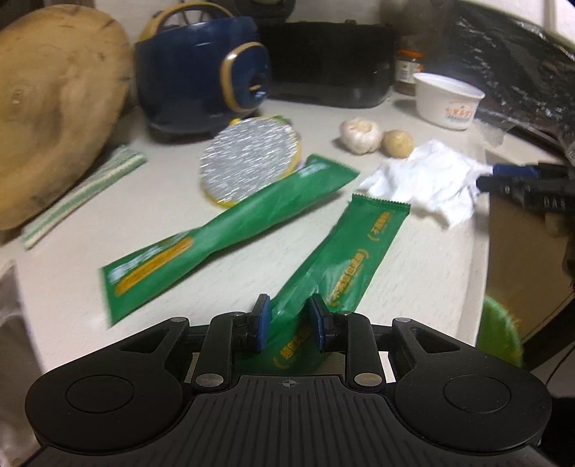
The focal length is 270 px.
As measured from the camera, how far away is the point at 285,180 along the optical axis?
0.698 ft

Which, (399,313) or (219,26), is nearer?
(399,313)

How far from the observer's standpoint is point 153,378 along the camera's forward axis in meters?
0.055

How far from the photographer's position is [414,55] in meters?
0.474

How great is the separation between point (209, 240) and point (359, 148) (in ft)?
0.731

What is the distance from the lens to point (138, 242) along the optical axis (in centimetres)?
23.7

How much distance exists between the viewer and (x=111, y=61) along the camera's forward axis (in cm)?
28.0

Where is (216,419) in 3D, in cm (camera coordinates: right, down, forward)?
(-1.5, 3.8, 4.5)

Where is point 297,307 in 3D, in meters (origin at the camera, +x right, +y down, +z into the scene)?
(0.005, 0.040, 0.147)

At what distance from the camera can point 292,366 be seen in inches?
4.98

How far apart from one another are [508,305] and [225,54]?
41.3 centimetres

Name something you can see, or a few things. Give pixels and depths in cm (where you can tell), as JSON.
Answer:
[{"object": "foil-backed round lid", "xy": [247, 162], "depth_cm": 25.4}, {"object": "green bin", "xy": [501, 334]}, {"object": "longer green wrapper", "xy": [230, 230], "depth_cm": 19.4}, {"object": "small green wrapper", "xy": [344, 266], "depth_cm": 17.3}]

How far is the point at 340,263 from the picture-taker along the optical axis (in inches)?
6.87

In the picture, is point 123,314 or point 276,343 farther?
point 123,314

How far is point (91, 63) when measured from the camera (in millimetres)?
257

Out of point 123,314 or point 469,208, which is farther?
point 469,208

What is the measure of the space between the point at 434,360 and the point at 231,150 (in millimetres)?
260

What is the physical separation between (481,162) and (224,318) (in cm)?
40.3
